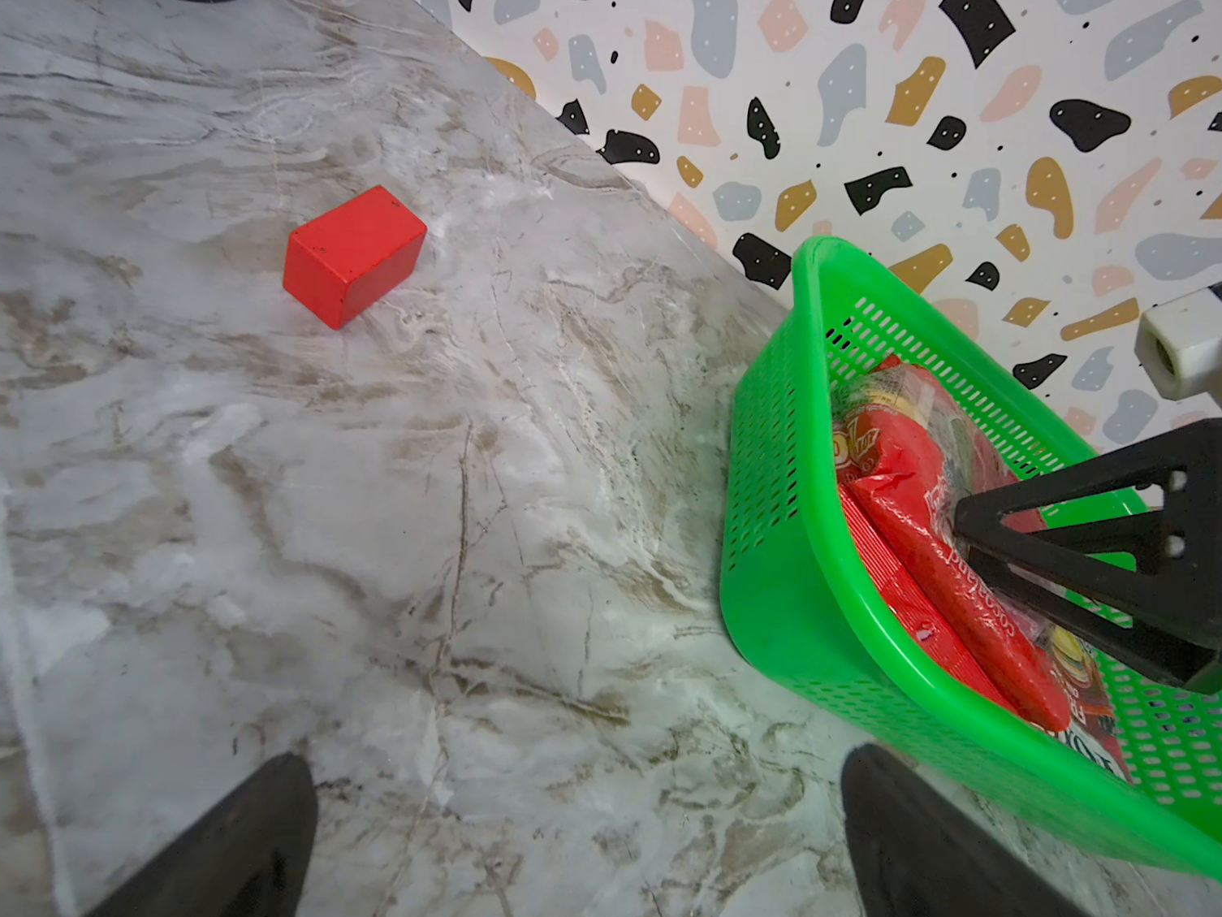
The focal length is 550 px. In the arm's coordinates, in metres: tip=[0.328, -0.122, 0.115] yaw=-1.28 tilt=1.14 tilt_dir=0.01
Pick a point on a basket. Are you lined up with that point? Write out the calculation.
Basket: pixel (770, 483)
Going straight down, the gripper lands at: (405, 814)
Gap right in the picture ~ 0.128 m
Gap up in the picture ~ 0.121 m
Picture right, in the arm's axes = (cos(yaw), sin(yaw)) = (cos(-1.28), sin(-1.28)) = (0.287, -0.958)
Picture up, in the arm's axes = (-sin(yaw), cos(yaw)) = (0.958, 0.287)
Move = gap right * picture right + gap up * picture up = 0.128 * (0.287, -0.958) + 0.121 * (0.958, 0.287) = (0.153, -0.088) m
New position = tip + move = (0.328, -0.122) + (0.153, -0.088) = (0.481, -0.210) m
Distance to move = sqrt(0.153**2 + (-0.088)**2) = 0.177 m
Lined up (within 0.02 m)? 0.177 >= 0.02, so no
